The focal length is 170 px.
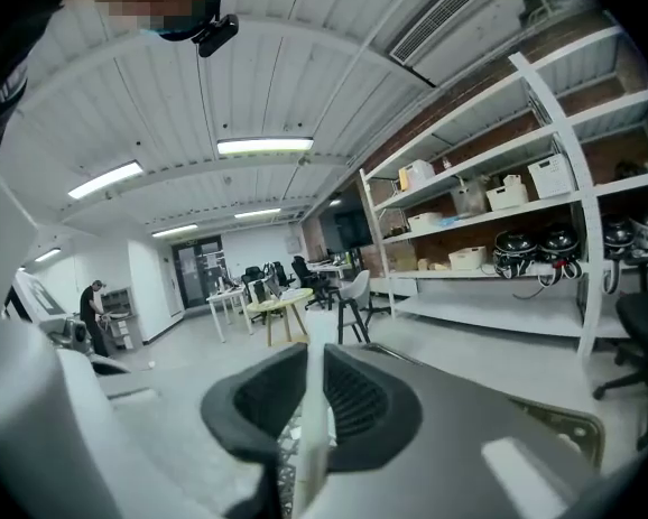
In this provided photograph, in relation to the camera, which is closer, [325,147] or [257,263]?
[325,147]

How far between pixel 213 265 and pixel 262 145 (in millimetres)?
4650

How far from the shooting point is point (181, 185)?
246.8cm

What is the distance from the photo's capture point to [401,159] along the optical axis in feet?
5.444

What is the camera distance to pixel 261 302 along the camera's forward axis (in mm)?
1338

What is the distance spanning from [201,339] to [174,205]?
120.53 inches

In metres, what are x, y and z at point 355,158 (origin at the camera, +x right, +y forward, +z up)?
(0.603, 2.840, 1.859)

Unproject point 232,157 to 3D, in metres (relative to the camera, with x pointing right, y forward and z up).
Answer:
(-1.467, 2.291, 1.674)

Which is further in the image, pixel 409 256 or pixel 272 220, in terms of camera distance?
pixel 272 220

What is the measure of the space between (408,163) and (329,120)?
1304mm

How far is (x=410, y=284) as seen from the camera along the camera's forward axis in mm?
2416

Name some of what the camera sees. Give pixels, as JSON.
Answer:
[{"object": "straw", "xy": [312, 435]}]

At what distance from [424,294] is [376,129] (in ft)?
9.028

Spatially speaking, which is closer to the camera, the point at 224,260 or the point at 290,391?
the point at 290,391

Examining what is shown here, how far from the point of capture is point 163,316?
334.2 cm

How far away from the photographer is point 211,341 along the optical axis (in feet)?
8.228

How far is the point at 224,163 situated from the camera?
7.368 feet

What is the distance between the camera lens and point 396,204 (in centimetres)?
195.3
